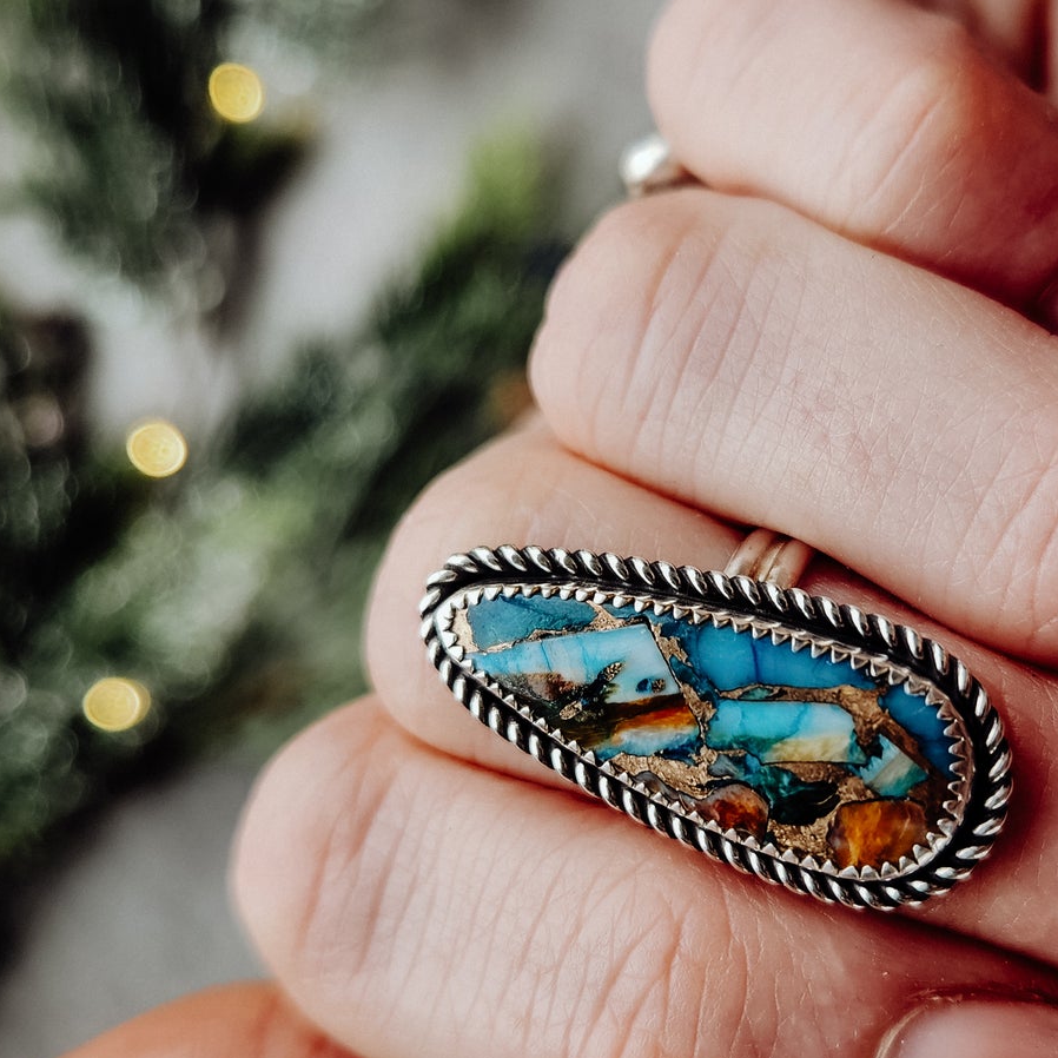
the oval turquoise stone aperture needed ... 0.4in.
the oval turquoise stone length estimate ... 1.2in.
object length the rope twist silver border ... 1.4in.
the large turquoise ring at (734,714) width, estimated ... 0.7in.
